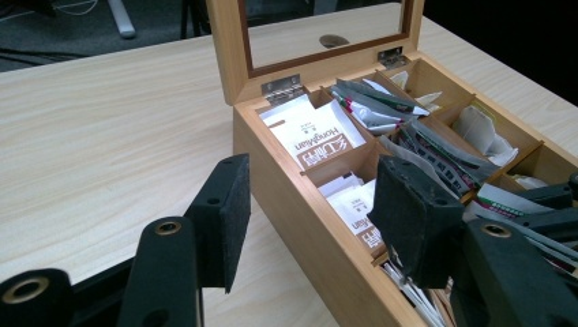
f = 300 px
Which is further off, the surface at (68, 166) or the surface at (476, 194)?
Probably the surface at (68, 166).
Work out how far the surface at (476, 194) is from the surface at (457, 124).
I get 10.9 centimetres.
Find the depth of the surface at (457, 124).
Roughly 29.0 centimetres from the viewpoint.
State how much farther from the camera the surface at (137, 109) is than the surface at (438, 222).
It's 23.8 centimetres deeper.
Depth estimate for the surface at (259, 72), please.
Roughly 23.1 centimetres from the viewpoint.
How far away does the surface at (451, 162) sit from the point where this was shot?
I'd say 22.1 centimetres.
